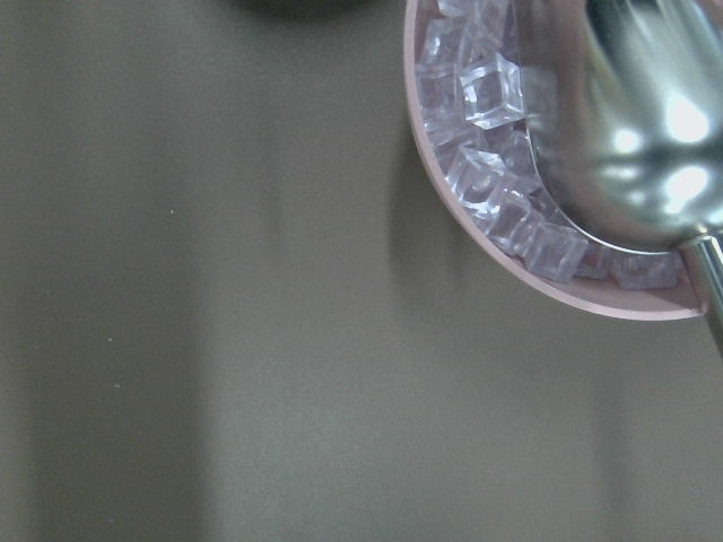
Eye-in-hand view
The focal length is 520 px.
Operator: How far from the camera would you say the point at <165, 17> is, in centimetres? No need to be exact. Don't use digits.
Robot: twenty-seven centimetres
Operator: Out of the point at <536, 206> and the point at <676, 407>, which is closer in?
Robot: the point at <536, 206>
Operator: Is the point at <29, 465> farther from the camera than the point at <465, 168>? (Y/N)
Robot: Y
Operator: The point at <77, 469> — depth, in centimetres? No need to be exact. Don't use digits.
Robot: twenty-eight centimetres
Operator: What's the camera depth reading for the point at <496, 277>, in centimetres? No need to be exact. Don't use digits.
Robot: twenty-nine centimetres
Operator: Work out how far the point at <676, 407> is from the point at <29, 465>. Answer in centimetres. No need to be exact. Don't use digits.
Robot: thirty-seven centimetres
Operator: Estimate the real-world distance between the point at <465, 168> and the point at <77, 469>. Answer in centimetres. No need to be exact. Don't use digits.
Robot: twenty-six centimetres
